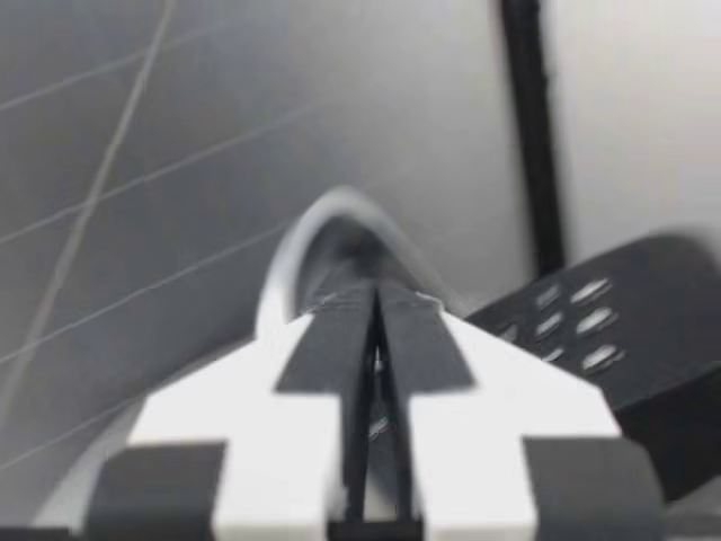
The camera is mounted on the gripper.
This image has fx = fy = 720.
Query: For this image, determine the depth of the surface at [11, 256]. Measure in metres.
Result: Its depth is about 0.31 metres.
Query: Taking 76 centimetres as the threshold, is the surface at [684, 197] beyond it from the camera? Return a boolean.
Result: false
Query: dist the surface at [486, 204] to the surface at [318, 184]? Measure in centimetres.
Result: It comes to 11 centimetres.
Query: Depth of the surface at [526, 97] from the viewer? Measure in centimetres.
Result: Around 39 centimetres.
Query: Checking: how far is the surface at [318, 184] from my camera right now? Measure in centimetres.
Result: It's about 36 centimetres away.
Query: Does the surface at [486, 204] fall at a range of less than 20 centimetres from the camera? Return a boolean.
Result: false
